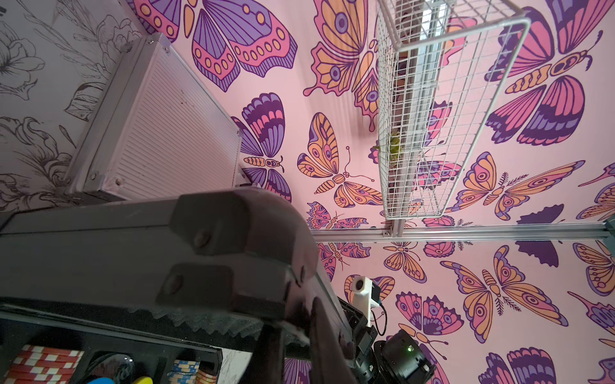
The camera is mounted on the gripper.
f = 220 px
Question: Tell me the distance from the viewpoint to pixel (529, 334). A rough figure will do. Reply in plain English.
Answer: The camera is 55cm from pixel (529, 334).

Question: Tell me the distance from the viewpoint to pixel (346, 101). A rough figure will do. Reply in plain English.
Answer: The camera is 41cm from pixel (346, 101).

Question: Tell me the distance from the viewpoint to pixel (518, 261). A rough figure will do. Reply in plain English.
Answer: The camera is 63cm from pixel (518, 261).

Question: Tell me the distance from the viewpoint to pixel (464, 288). A rough figure will do. Reply in plain English.
Answer: The camera is 63cm from pixel (464, 288).

Question: Tell me the distance from the viewpoint to pixel (455, 213). A rough figure will do. Reply in plain English.
Answer: The camera is 65cm from pixel (455, 213).

